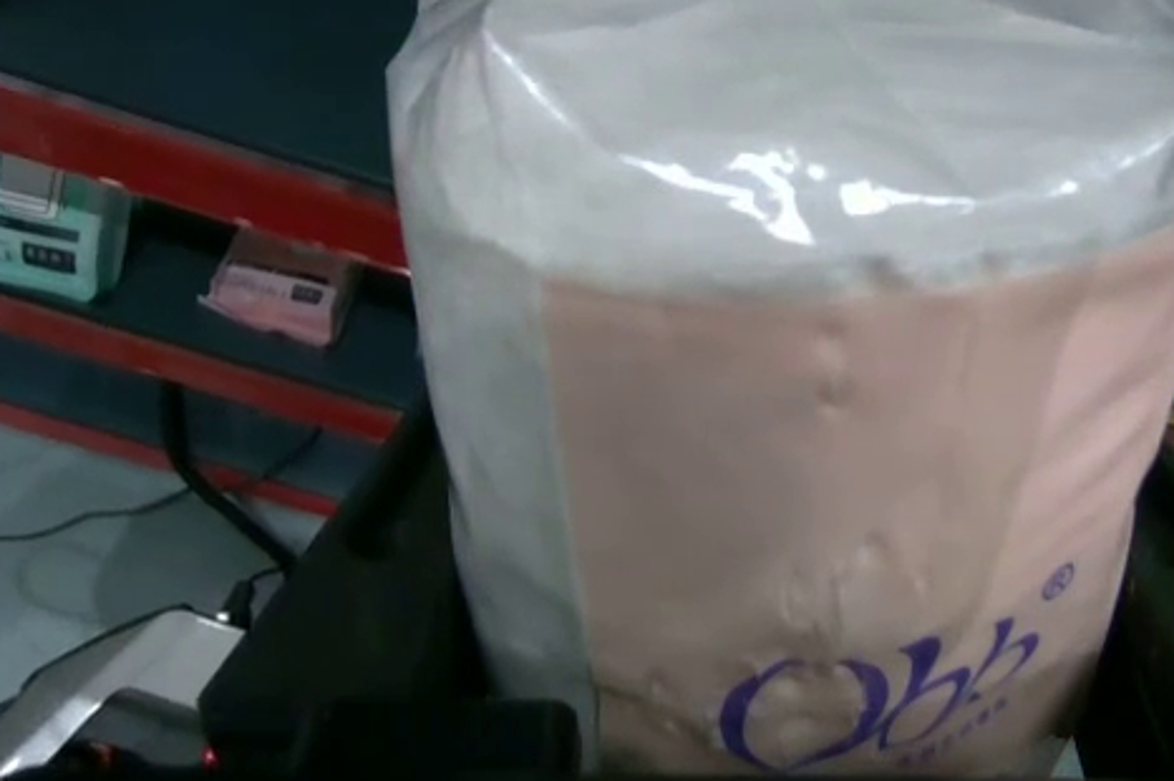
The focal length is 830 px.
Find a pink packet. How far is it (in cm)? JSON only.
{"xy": [280, 288], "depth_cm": 74.8}
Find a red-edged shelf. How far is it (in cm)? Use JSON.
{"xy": [139, 137], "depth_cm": 40.2}
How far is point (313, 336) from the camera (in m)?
0.756
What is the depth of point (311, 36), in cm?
42.3
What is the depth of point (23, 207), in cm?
72.7
